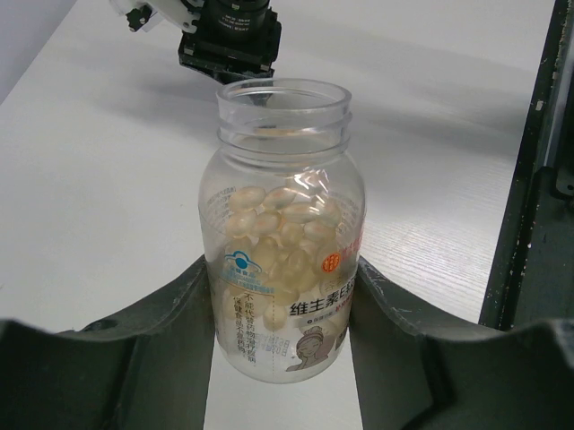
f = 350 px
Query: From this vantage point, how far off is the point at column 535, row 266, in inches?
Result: 14.3
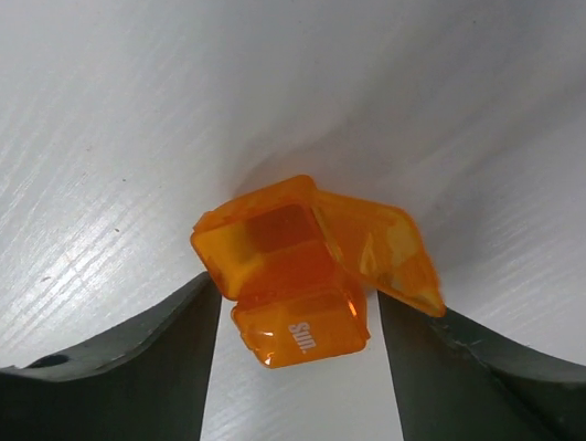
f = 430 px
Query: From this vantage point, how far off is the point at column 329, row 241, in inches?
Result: 4.5
